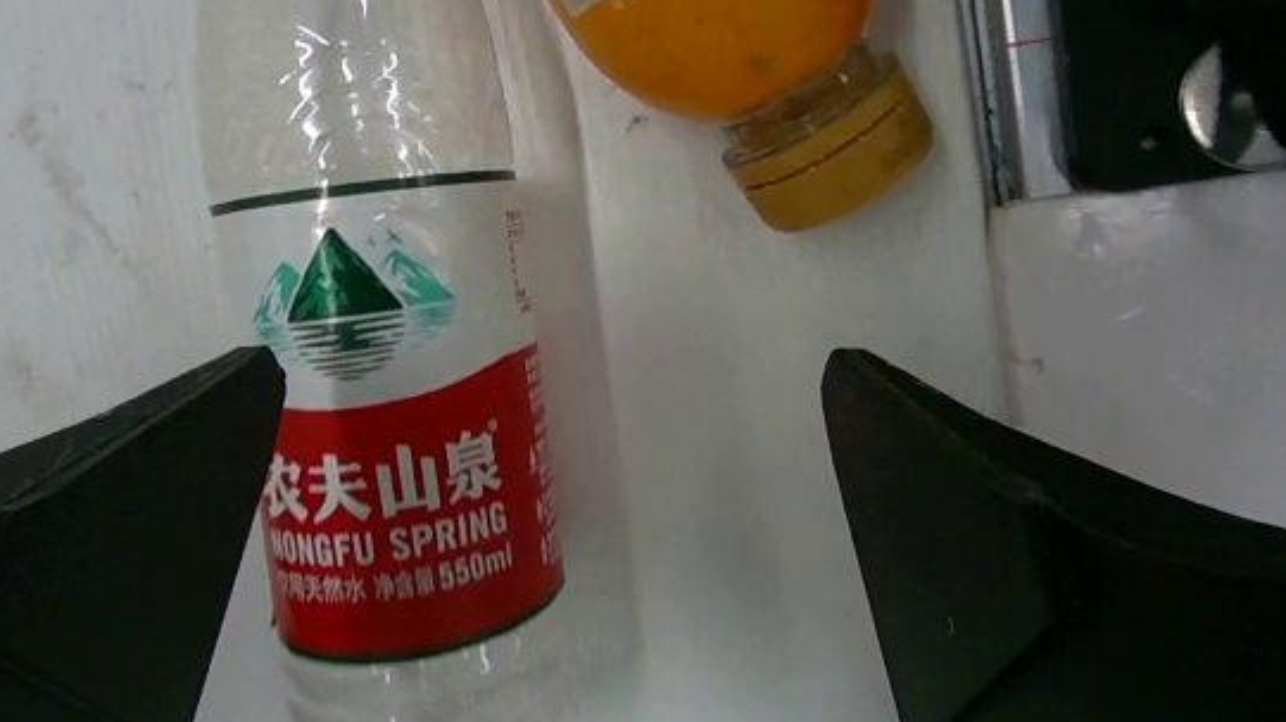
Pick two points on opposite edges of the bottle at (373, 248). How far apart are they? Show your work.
True span: about 5.7 cm
Edge pixels: (227, 271), (521, 225)
Apparent span = sqrt((521 - 227)^2 + (271 - 225)^2) = 298 px
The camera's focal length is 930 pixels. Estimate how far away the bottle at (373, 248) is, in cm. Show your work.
Distance = focal length * true span / apparent span = 930 * 5.7 / 298 = 17.8 cm
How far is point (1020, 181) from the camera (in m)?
0.201
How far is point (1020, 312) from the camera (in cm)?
20.4
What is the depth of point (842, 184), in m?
0.173
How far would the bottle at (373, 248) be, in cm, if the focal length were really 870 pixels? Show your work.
Distance = focal length * true span / apparent span = 870 * 5.7 / 298 = 16.6 cm
